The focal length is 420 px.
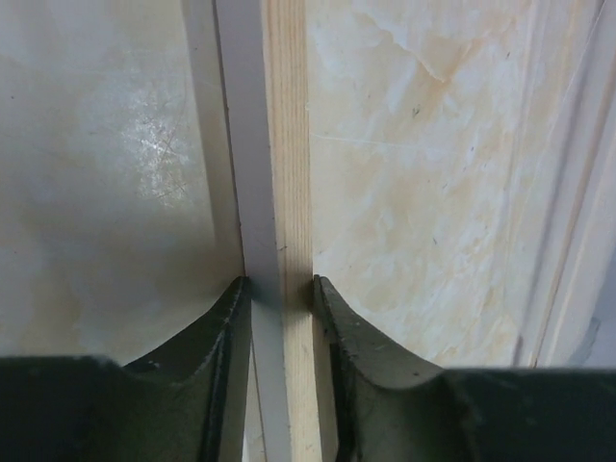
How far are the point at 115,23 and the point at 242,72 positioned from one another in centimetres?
3.6

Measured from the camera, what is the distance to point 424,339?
0.938 feet

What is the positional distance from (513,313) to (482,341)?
0.062 m

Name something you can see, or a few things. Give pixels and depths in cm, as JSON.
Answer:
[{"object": "white-and-wood rail", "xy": [287, 144], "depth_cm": 13.3}]

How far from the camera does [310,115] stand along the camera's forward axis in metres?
0.151

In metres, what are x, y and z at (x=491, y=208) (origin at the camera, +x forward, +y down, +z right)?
(0.293, -0.016, 0.125)

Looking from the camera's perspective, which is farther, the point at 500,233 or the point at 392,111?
the point at 500,233

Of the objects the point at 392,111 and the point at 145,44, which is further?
the point at 392,111

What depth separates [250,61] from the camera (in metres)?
0.119

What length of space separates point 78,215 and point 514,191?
29.9cm

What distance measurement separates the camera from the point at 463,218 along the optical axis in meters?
0.267

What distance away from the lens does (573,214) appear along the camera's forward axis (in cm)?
44.3

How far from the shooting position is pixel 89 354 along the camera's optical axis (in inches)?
4.66

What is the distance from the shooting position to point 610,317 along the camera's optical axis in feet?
2.452

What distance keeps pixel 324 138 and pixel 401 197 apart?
2.65 inches

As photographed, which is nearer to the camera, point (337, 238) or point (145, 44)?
point (145, 44)

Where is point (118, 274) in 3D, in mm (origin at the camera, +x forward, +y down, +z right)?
(118, 13, -55)

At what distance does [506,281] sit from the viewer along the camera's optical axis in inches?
14.48
